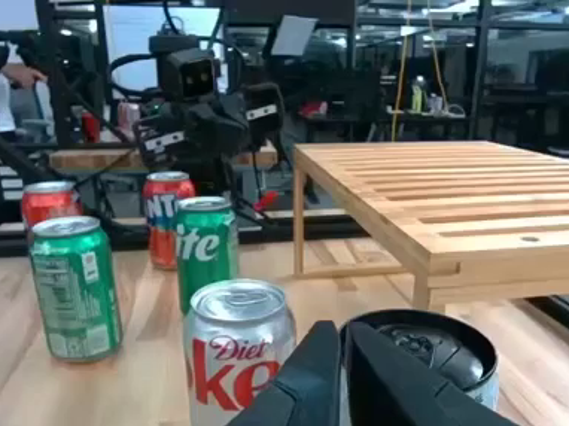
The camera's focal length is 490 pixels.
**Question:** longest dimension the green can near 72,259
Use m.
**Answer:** ~0.132 m

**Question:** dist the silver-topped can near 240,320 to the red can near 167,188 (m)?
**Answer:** ~0.411 m

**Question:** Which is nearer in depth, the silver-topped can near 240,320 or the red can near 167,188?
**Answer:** the silver-topped can

